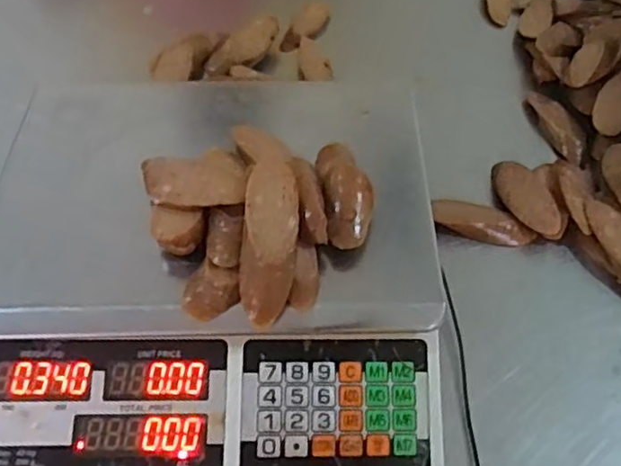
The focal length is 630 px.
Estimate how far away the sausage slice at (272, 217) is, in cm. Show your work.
Endpoints: (272, 158), (272, 264)
Physical span ≈ 6.8 cm
Span in pixels = 264 - 158 = 106 px
Depth = focal length × physical span / span in pixels = 630 × 6.8 / 106 = 40.4 cm
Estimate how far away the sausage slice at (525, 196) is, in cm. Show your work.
Endpoints: (509, 161), (551, 240)
Physical span ≈ 8.4 cm
Span in pixels = √((551 - 509)² + (240 - 161)²) = 89 px
Depth = focal length × physical span / span in pixels = 630 × 8.4 / 89 = 59.5 cm
